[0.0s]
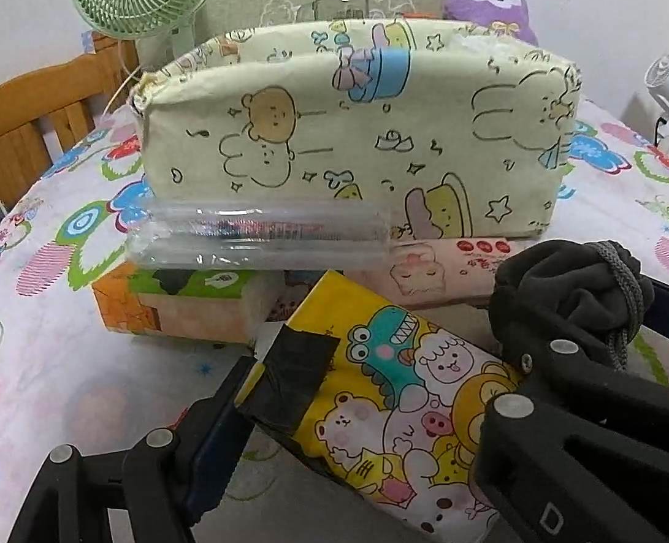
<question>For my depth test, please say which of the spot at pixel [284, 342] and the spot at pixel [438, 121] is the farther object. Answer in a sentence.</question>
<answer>When the spot at pixel [284, 342] and the spot at pixel [438, 121] are compared by camera distance, the farther is the spot at pixel [438, 121].</answer>
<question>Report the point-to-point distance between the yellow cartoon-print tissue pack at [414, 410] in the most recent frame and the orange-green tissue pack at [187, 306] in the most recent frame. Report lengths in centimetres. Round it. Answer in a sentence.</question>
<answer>The direct distance between the yellow cartoon-print tissue pack at [414, 410] in the most recent frame and the orange-green tissue pack at [187, 306] in the most recent frame works out to 9 cm.</answer>
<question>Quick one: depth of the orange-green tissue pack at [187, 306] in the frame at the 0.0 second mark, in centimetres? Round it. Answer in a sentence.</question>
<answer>The camera's distance to the orange-green tissue pack at [187, 306] in the frame at the 0.0 second mark comes out to 13 cm.</answer>
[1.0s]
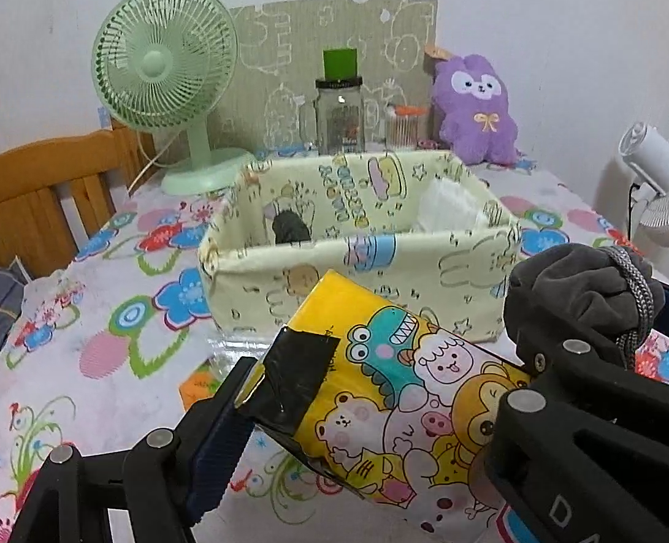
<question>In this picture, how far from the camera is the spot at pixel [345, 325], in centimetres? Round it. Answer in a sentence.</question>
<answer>From the viewpoint of this photo, the spot at pixel [345, 325] is 10 cm away.</answer>
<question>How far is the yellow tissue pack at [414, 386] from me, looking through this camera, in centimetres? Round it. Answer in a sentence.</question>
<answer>The camera is separated from the yellow tissue pack at [414, 386] by 9 cm.</answer>
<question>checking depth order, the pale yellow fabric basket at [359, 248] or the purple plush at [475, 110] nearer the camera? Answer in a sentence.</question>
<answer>When the pale yellow fabric basket at [359, 248] and the purple plush at [475, 110] are compared by distance to the camera, the closer is the pale yellow fabric basket.</answer>
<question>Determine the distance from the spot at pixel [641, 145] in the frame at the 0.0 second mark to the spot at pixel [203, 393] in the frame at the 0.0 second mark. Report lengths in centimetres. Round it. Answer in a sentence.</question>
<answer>The actual distance between the spot at pixel [641, 145] in the frame at the 0.0 second mark and the spot at pixel [203, 393] in the frame at the 0.0 second mark is close to 44 cm.</answer>
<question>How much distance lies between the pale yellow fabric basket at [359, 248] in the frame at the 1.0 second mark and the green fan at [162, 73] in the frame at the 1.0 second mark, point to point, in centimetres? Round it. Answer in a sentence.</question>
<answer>The direct distance between the pale yellow fabric basket at [359, 248] in the frame at the 1.0 second mark and the green fan at [162, 73] in the frame at the 1.0 second mark works out to 39 cm.</answer>
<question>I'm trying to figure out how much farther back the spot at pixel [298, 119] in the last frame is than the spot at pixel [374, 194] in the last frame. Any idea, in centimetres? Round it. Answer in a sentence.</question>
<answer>Taking the spot at pixel [374, 194] in the last frame as the reference, the spot at pixel [298, 119] in the last frame is farther away by 33 cm.</answer>
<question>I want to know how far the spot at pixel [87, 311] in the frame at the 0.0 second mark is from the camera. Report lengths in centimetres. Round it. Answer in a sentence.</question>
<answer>The spot at pixel [87, 311] in the frame at the 0.0 second mark lies at roughly 18 cm from the camera.</answer>
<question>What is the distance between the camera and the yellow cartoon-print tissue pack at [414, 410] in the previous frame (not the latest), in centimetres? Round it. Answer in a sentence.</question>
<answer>From where the picture was taken, the yellow cartoon-print tissue pack at [414, 410] in the previous frame (not the latest) is about 9 cm away.</answer>
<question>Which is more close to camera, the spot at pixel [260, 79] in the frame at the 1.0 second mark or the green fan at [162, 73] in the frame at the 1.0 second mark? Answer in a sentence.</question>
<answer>In the depth comparison of the spot at pixel [260, 79] in the frame at the 1.0 second mark and the green fan at [162, 73] in the frame at the 1.0 second mark, the closer one is the green fan at [162, 73] in the frame at the 1.0 second mark.</answer>
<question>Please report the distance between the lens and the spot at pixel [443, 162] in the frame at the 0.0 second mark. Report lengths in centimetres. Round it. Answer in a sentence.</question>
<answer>Relative to the camera, the spot at pixel [443, 162] in the frame at the 0.0 second mark sits at a depth of 15 cm.</answer>
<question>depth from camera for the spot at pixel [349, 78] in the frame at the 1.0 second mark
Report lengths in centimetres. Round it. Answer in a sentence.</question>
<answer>Seen from the camera, the spot at pixel [349, 78] in the frame at the 1.0 second mark lies at a depth of 51 cm.</answer>
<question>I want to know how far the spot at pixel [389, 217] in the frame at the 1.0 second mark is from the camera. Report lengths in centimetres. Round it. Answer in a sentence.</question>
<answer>The distance between the lens and the spot at pixel [389, 217] in the frame at the 1.0 second mark is 35 cm.</answer>
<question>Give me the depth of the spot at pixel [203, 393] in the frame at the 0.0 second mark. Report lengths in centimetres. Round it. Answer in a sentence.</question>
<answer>The camera is separated from the spot at pixel [203, 393] in the frame at the 0.0 second mark by 14 cm.</answer>
